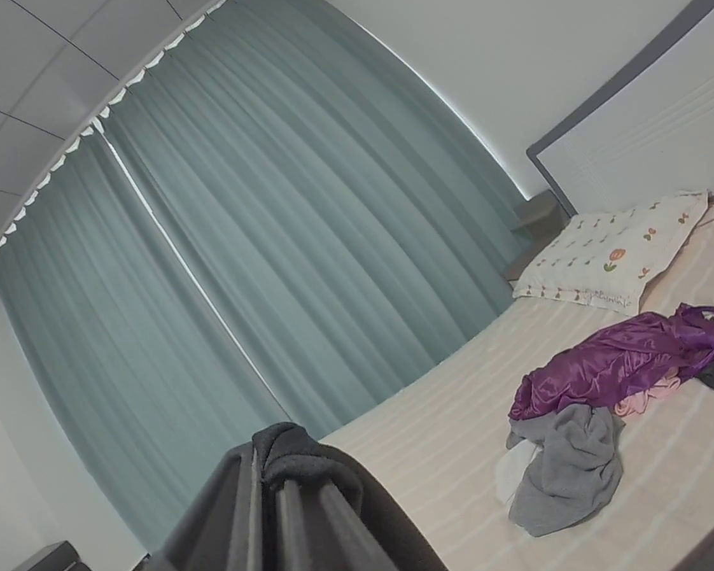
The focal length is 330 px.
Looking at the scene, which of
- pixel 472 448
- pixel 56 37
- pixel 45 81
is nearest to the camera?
pixel 472 448

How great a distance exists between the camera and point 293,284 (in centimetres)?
168.7

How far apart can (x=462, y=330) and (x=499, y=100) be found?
107.9 centimetres

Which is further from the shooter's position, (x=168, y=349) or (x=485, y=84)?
(x=168, y=349)

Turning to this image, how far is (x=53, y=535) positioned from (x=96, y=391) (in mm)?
1072

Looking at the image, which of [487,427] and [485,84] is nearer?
[487,427]

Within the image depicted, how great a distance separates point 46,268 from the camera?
5.486 feet

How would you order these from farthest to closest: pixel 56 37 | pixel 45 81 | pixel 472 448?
pixel 45 81
pixel 56 37
pixel 472 448

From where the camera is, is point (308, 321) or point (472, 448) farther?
point (308, 321)

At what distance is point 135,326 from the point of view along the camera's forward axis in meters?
1.68

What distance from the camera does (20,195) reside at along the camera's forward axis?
1577mm

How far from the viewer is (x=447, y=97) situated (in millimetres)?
1639

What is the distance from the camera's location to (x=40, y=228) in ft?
5.48

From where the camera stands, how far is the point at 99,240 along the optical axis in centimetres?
167.1

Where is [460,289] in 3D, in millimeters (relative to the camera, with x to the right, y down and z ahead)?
(526, 23, 1704)

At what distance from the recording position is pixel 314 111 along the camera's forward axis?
1.69m

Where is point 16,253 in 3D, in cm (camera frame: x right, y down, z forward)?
(-262.3, -25.5, 167.0)

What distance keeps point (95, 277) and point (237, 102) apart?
1.45m

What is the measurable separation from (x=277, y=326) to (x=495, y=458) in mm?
1264

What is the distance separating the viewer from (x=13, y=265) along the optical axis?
1.67 m

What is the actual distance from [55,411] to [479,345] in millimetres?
2762

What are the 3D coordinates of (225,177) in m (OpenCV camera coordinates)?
(-0.709, -0.608, 1.679)

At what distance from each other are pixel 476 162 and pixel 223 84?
151.8 centimetres
